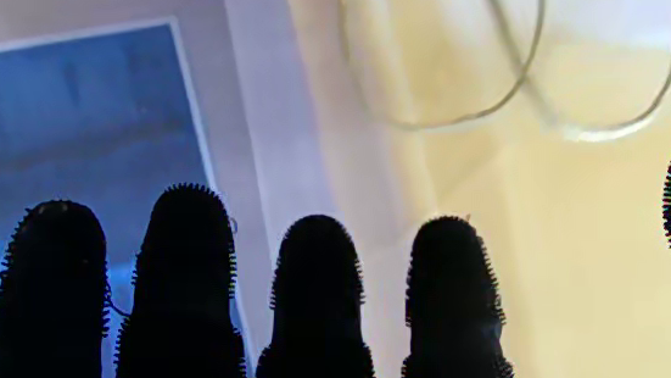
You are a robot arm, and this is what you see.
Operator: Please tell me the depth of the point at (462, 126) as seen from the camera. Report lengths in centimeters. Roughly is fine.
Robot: Roughly 42 centimeters from the viewpoint.
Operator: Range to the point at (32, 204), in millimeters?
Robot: 348 millimeters.
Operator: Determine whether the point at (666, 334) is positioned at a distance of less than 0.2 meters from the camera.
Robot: No.
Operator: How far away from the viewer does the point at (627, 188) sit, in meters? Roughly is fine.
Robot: Its depth is about 0.45 meters.
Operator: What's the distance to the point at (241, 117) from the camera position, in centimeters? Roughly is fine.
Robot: Maybe 37 centimeters.
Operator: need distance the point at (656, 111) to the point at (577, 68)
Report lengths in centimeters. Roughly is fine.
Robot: About 7 centimeters apart.
